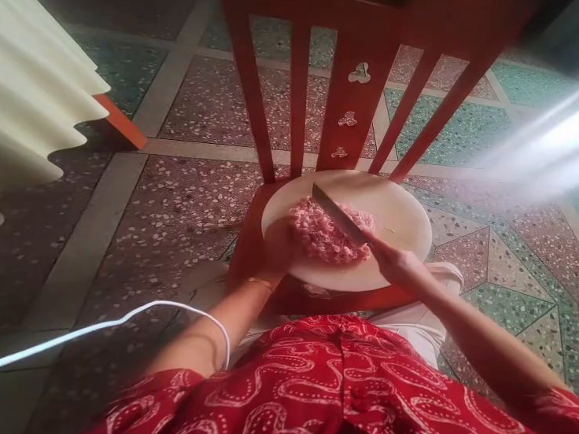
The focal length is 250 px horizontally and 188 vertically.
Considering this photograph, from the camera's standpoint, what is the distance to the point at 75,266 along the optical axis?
99.6 cm

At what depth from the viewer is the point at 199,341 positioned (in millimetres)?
316

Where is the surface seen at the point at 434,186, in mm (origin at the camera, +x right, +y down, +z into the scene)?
(733, -208, 1135)

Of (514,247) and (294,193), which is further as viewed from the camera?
(514,247)

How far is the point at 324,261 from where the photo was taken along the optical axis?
483 mm

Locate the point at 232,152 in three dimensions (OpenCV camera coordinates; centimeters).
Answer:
(-23.4, -37.5, 120.3)

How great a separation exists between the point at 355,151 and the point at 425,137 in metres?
0.160

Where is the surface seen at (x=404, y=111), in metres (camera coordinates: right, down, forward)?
(0.221, -0.277, 0.449)

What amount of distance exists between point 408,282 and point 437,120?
421 millimetres

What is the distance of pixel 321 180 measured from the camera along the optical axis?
1.948ft

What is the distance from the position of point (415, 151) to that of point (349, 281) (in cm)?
39.6

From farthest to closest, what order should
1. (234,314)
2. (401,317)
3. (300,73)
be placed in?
(401,317) → (300,73) → (234,314)

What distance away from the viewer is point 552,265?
3.096ft

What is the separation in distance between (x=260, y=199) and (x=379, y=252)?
0.344 metres

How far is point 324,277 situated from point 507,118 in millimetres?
2120

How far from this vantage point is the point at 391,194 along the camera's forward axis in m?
0.565

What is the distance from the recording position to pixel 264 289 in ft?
1.332

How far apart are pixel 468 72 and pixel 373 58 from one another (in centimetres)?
16.4

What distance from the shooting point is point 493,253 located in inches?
37.96

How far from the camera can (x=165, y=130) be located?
125.8 centimetres

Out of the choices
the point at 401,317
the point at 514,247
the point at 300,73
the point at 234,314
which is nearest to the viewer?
the point at 234,314

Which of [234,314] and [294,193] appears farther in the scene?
[294,193]

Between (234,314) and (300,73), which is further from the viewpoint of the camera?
(300,73)
